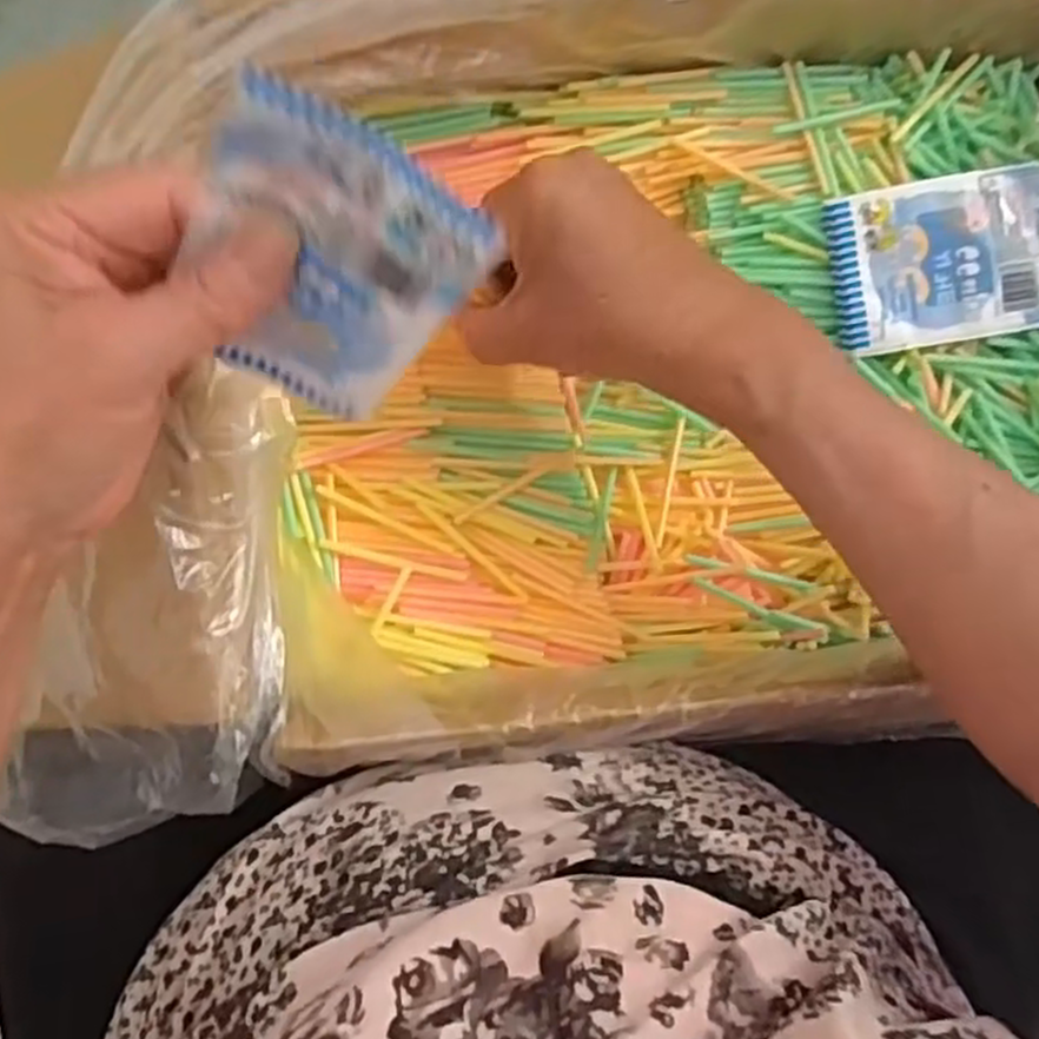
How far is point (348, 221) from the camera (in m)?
0.25
